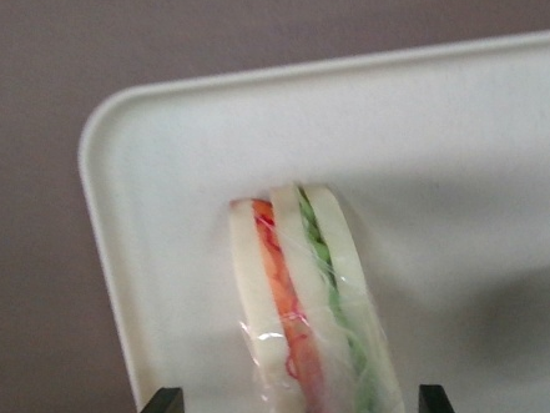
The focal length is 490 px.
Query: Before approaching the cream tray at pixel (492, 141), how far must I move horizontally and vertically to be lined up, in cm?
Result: right by 8.4 cm, then up by 7.9 cm
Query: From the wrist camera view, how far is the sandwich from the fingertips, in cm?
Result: 1.4 cm
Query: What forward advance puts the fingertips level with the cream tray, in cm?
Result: 6.7 cm
